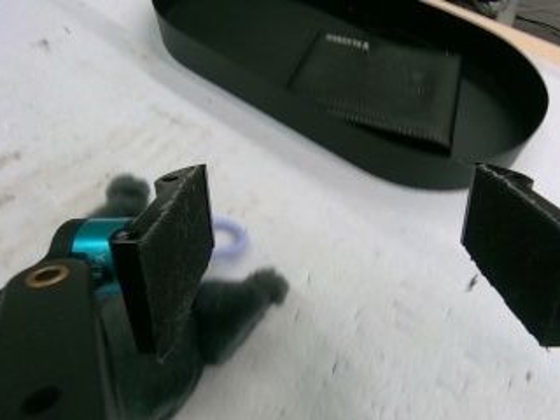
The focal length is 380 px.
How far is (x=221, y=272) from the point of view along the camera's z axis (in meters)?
0.188

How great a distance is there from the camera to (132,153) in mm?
229

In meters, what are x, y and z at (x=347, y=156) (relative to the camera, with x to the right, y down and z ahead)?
(0.041, -0.032, 0.228)

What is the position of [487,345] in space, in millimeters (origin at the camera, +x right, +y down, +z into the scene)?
(96, 63, 169)

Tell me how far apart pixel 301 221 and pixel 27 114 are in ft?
0.605

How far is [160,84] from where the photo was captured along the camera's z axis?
264 millimetres

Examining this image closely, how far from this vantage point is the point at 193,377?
0.152 metres

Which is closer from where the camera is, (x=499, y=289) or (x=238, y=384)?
(x=499, y=289)

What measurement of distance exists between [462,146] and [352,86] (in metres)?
0.082

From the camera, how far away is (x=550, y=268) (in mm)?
77

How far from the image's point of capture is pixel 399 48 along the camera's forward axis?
27.6cm

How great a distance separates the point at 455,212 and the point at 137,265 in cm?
18.7

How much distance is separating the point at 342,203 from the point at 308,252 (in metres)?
0.037

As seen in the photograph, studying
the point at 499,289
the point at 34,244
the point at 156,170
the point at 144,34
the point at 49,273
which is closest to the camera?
the point at 49,273

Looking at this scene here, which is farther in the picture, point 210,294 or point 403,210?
point 403,210

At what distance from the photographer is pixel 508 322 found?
0.175 m

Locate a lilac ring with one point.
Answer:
(230, 238)

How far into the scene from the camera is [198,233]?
107 mm

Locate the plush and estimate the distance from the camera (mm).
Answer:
[226, 303], 160 mm
